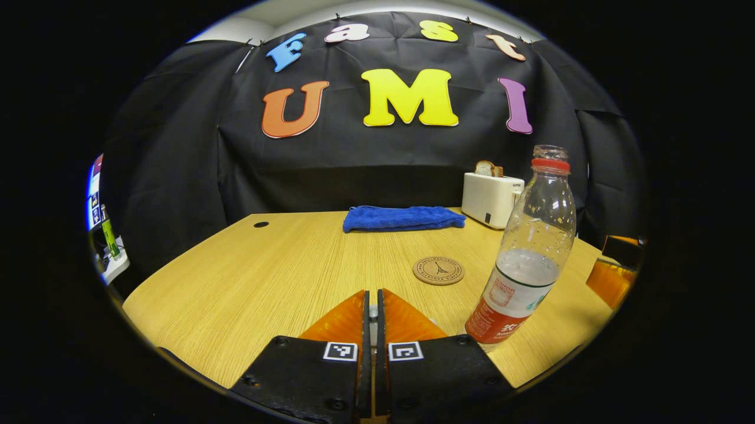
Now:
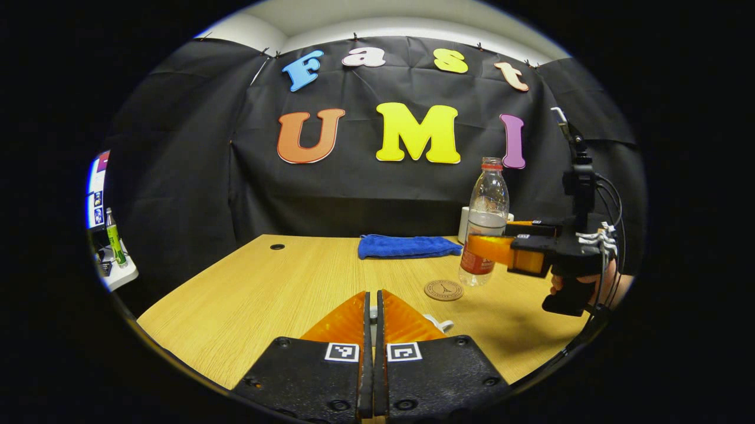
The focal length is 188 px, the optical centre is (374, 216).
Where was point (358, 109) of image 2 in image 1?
[343, 79]
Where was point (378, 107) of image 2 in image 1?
[364, 74]
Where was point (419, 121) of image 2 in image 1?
[408, 85]
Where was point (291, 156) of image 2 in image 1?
[275, 131]
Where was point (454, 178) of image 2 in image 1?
[453, 141]
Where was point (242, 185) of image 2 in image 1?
[231, 167]
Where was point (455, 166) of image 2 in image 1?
[453, 129]
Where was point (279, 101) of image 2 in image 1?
[264, 83]
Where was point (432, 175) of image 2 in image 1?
[427, 138]
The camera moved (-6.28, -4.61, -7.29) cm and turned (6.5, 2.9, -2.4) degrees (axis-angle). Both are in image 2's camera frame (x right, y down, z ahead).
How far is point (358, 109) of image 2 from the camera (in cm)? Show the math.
In image 1: (343, 79)
Lens distortion: too large to triangulate
Estimated depth ≈ 69.2 cm
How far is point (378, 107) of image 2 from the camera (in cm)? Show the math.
In image 1: (364, 74)
Lens distortion: too large to triangulate
Estimated depth ≈ 67.4 cm
